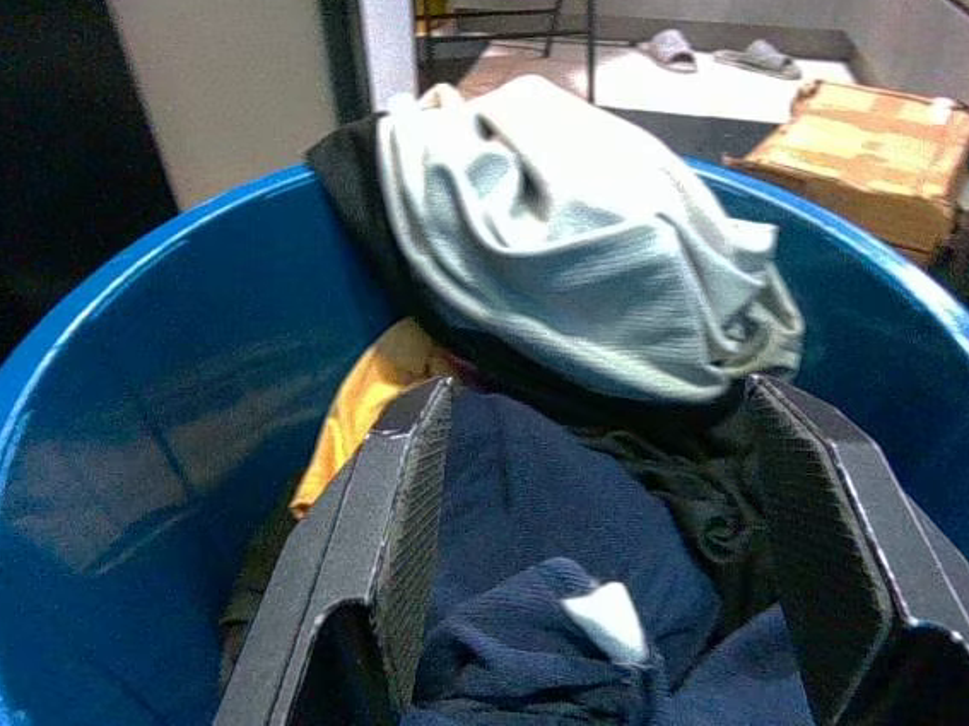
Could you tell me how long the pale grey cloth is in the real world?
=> Around 7.8 inches
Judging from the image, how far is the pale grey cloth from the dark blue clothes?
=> Around 4.3 inches
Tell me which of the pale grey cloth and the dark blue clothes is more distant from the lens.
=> The pale grey cloth
